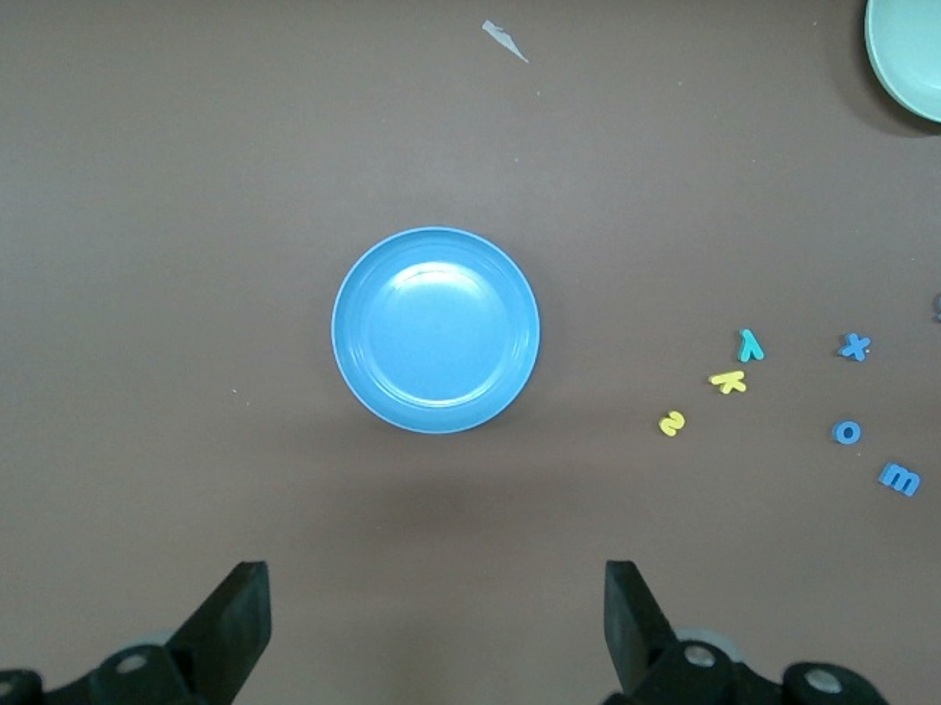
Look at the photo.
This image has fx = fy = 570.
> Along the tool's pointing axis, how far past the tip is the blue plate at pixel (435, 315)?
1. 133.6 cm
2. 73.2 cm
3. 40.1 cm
3
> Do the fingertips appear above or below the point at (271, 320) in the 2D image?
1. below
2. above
1
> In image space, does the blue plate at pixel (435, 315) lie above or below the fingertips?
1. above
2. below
1
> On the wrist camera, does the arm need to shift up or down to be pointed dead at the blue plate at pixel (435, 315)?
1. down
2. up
2
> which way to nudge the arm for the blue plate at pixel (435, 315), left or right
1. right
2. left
2
